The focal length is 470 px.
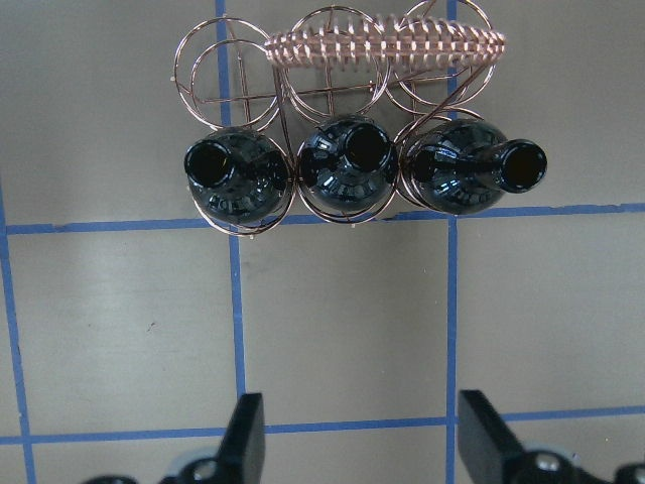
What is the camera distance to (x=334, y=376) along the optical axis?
52.6 cm

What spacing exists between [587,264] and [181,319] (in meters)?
0.45

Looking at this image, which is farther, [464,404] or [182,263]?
[182,263]

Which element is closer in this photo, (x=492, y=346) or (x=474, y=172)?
(x=474, y=172)

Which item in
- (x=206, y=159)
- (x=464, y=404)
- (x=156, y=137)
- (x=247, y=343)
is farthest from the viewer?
(x=247, y=343)

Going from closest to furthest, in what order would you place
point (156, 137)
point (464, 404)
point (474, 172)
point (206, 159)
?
point (464, 404) → point (206, 159) → point (474, 172) → point (156, 137)

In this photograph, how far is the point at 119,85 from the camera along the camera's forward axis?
47.9 cm

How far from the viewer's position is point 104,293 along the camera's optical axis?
0.51 metres

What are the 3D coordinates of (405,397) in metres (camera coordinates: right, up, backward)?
(0.088, -0.181, -0.532)

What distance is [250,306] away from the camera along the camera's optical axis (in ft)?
1.68

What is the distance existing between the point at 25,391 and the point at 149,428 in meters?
0.14

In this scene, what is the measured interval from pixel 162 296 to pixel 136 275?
0.04m

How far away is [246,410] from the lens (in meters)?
0.14

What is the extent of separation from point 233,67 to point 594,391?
54.3cm

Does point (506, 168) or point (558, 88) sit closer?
point (506, 168)

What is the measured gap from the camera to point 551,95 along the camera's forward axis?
494 mm

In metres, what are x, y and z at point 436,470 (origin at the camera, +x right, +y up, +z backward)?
(0.127, -0.271, -0.545)

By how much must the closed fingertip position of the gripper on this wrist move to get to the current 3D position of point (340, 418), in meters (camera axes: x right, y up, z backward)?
(0.002, -0.146, -0.373)

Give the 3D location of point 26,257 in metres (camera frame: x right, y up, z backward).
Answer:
(-0.324, -0.020, -0.497)

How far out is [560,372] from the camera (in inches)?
21.06

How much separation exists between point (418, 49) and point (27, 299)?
50.7 centimetres

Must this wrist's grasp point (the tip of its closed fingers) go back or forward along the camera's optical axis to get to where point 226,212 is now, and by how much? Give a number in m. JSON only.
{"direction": "forward", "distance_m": 0.170}

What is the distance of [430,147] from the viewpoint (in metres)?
0.34

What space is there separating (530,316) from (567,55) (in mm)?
283

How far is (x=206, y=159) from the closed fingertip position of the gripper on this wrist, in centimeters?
14.9

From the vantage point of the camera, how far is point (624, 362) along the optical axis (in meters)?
0.54

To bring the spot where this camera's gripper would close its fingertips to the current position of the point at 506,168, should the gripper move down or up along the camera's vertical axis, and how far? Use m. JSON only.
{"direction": "up", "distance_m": 0.097}
